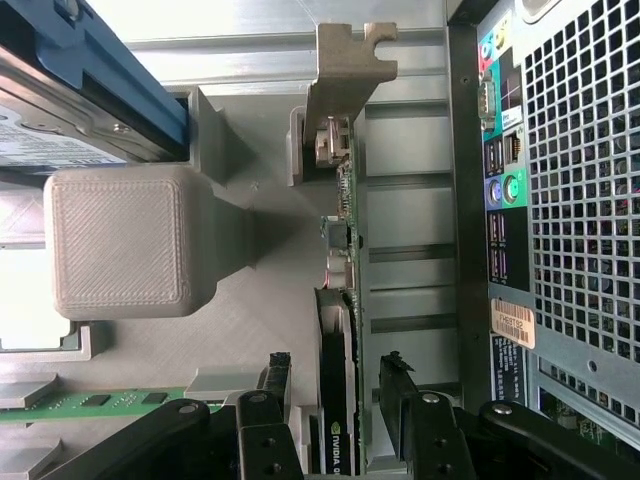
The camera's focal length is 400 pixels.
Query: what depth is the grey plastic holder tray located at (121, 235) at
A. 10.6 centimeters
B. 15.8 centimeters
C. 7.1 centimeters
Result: C.
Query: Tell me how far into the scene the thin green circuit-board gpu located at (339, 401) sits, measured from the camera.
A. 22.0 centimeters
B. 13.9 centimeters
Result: B.
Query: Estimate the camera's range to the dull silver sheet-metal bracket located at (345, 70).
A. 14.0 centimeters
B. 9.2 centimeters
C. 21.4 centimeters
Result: B.
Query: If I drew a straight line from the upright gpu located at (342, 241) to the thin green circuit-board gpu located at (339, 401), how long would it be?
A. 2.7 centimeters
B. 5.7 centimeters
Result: B.
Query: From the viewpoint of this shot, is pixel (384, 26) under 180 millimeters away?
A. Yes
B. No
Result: A.
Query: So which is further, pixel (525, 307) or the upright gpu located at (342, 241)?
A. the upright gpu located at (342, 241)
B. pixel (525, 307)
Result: B.
